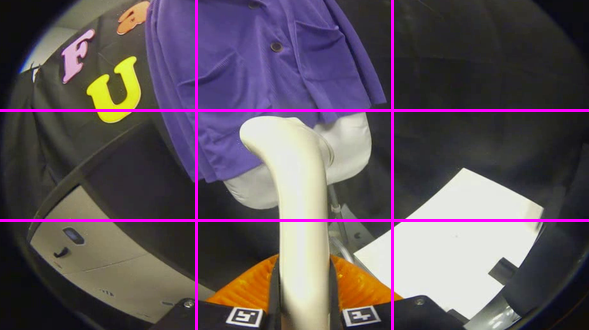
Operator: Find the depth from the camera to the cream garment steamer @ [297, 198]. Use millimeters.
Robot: 130mm
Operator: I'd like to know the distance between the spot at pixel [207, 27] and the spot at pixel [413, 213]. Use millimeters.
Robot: 692mm
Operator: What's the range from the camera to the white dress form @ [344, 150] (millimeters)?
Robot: 406mm
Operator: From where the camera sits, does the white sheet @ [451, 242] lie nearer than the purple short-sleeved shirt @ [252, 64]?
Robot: no
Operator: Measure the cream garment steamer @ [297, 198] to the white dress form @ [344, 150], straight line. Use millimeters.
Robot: 299mm
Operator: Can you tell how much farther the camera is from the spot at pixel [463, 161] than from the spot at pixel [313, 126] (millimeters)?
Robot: 219mm
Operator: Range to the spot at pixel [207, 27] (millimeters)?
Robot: 277mm
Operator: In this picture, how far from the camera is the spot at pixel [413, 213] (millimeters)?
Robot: 492mm
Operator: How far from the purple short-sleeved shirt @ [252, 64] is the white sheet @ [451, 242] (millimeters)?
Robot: 620mm
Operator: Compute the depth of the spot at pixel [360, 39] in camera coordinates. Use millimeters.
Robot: 720mm
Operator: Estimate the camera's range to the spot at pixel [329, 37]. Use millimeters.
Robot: 312mm
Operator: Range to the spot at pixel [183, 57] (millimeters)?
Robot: 289mm
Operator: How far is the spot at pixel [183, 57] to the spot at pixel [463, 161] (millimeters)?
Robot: 903mm
